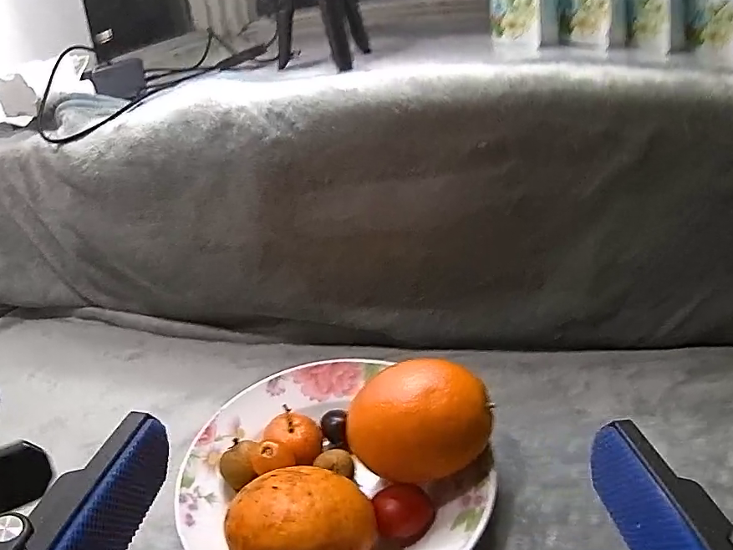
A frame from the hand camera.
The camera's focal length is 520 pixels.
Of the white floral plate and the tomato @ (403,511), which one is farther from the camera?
white floral plate
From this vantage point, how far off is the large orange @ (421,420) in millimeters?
237
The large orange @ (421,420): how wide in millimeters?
75
